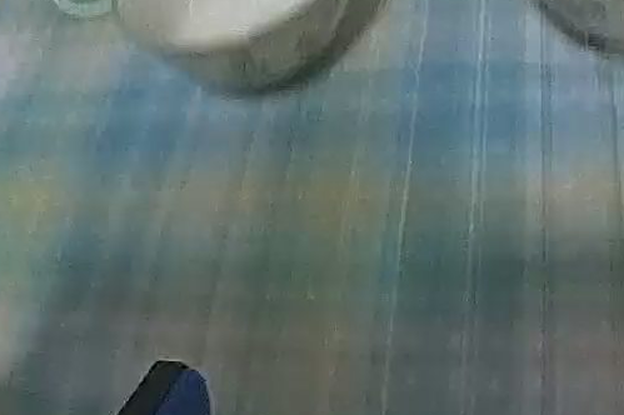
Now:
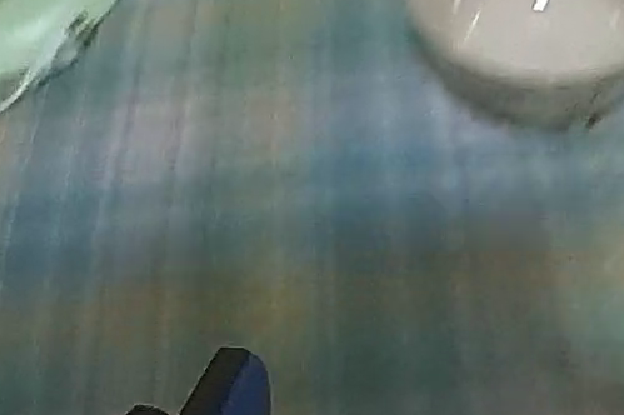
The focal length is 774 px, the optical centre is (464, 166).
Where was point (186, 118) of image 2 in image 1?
hidden
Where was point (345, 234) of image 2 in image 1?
[426, 135]
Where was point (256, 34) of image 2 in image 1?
out of view
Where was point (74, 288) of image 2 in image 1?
[161, 164]
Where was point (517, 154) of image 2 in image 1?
[601, 78]
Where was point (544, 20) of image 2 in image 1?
out of view
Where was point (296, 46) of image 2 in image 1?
out of view
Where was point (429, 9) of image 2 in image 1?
out of view
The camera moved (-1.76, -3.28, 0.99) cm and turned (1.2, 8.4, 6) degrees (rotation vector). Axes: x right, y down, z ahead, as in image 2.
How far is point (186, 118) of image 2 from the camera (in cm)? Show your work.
Match in image 1: hidden, so can't triangulate
Depth by eye ≈ 39.0 cm
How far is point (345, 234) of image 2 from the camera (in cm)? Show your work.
Match in image 1: (426, 135)
Lens distortion: small
With the camera's turn undone = (426, 135) rotated by (-1.2, -8.4, -6) degrees = (309, 161)
Disparity in y = 161 - 234 = -73 px
Pixels from centre = 161 - 166 = -5 px
Depth = (focal length · move down - pixels from centre · move ahead) / disparity = (774 · (-3.28) - (-5) · 0.99) / (-73) = (-2538.72 - (-4.95)) / (-73) = -2533.77 / (-73) = 34.7 cm
